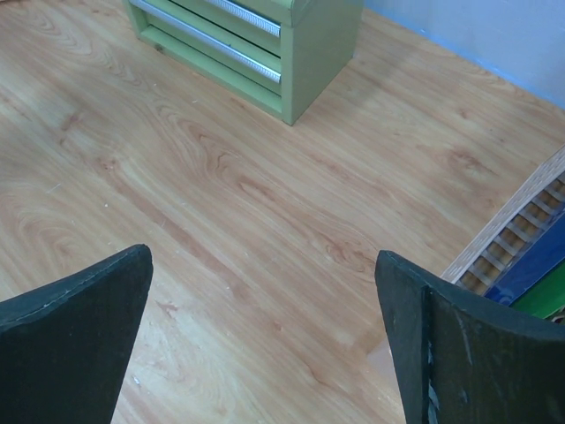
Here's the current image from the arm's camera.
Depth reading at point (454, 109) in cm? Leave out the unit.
48.7

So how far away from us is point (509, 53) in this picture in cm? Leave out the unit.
48.1

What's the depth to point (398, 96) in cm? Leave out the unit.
49.7

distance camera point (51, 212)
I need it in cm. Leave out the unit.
42.6

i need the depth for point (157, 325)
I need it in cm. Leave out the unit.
37.3

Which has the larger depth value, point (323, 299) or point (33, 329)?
point (323, 299)

